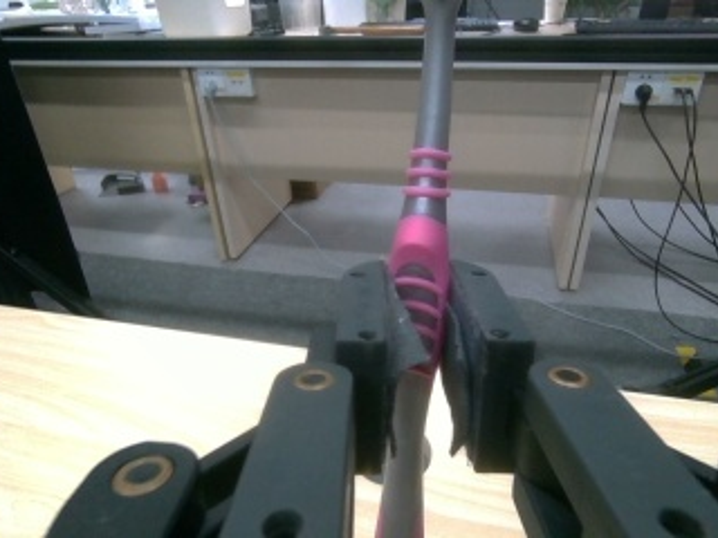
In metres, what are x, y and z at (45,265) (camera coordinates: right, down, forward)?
(-0.862, -0.009, 1.355)

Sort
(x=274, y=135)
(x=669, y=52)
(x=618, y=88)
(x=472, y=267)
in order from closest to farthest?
(x=472, y=267), (x=669, y=52), (x=618, y=88), (x=274, y=135)

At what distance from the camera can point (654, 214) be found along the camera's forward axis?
185.8 cm

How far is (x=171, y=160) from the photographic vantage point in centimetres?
163.4

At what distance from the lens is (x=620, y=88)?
1213 mm

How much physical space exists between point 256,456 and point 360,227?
1.959 meters

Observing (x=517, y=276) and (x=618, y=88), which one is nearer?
(x=618, y=88)

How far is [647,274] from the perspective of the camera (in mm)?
1600

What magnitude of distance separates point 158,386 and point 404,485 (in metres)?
0.314

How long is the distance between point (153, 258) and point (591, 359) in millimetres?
1538

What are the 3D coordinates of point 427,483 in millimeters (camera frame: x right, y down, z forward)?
(40, 125, 282)

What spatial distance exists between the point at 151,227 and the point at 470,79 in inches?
57.12

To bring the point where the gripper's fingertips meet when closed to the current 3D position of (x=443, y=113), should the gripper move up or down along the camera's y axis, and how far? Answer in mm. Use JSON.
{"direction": "up", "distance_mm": 43}

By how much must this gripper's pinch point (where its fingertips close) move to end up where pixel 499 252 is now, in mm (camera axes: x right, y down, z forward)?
(508, -69, 1682)

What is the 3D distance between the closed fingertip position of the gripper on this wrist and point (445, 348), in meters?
0.020

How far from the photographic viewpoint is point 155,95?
1521mm

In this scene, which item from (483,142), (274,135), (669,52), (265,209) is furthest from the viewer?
(265,209)

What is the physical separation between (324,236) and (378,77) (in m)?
0.733

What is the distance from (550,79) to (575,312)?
680mm

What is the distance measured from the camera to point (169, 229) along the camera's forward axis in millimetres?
2064

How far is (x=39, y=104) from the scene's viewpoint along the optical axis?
1.656 meters

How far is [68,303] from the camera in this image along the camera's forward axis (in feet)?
4.307

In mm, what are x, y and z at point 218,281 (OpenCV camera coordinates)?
(-483, 43, 1694)

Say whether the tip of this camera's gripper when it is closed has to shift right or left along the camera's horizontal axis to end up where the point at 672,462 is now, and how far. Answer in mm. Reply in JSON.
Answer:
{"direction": "right", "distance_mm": 23}

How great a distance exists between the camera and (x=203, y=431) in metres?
0.324

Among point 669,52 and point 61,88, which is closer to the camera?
point 669,52

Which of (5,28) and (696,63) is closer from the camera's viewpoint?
(696,63)
